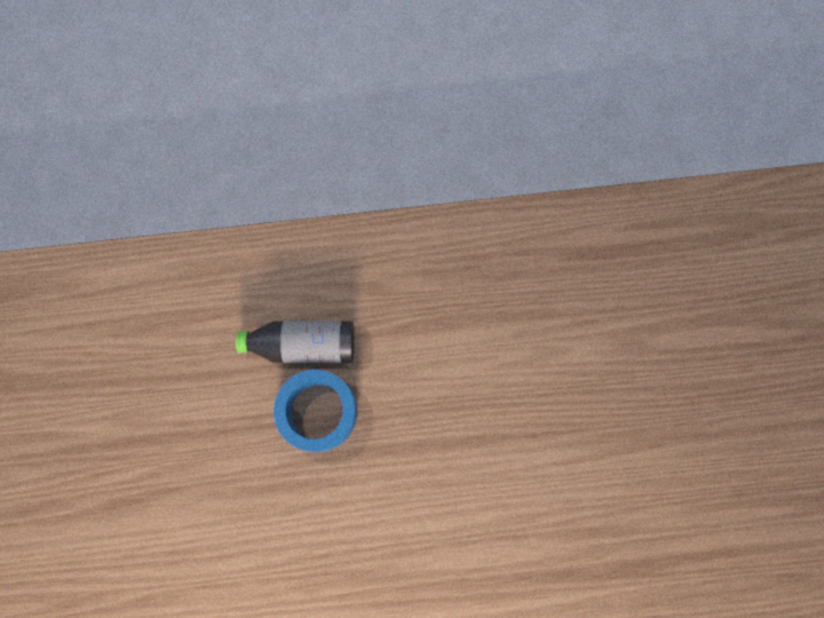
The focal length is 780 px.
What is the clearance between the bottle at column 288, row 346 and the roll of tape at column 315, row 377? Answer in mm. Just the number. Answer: 12
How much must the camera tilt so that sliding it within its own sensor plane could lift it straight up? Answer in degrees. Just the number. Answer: 79
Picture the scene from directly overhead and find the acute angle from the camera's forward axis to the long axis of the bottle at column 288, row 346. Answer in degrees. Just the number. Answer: 85
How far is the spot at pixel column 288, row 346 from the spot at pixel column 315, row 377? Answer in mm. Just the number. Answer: 54
